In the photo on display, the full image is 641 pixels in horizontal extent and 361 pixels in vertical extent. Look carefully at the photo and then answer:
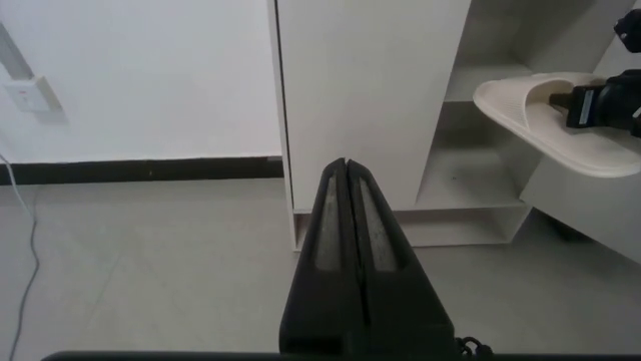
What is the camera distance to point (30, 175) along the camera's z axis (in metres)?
0.82

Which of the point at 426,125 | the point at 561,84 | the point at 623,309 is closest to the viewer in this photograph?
the point at 561,84

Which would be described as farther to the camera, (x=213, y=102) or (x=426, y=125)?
(x=213, y=102)

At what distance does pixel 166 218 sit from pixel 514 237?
0.79m

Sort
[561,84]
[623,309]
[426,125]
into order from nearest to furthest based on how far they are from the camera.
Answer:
[561,84], [426,125], [623,309]

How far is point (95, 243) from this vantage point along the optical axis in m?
0.73

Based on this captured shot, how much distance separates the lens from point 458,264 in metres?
0.70

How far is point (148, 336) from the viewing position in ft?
1.95

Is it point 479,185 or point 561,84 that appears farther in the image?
point 479,185

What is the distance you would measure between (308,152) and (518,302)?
517 millimetres

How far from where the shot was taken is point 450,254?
0.72m

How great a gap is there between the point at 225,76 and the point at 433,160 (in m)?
0.48

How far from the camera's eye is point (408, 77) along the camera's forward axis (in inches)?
17.66

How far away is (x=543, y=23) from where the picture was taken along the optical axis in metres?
0.57

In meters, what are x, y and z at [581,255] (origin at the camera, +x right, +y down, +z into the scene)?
(0.595, 0.157, 0.717)

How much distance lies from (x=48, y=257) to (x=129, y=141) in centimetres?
30.4

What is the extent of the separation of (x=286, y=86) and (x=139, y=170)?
56.8 centimetres

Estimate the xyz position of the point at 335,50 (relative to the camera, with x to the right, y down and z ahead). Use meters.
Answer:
(0.023, -0.173, 0.417)

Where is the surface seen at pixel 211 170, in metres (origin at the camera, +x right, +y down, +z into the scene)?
(-0.270, -0.037, 0.837)

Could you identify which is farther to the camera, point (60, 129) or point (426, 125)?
point (60, 129)

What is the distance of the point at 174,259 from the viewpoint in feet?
2.30

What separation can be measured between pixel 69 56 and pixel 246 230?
0.51m

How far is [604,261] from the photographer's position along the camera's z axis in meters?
0.70
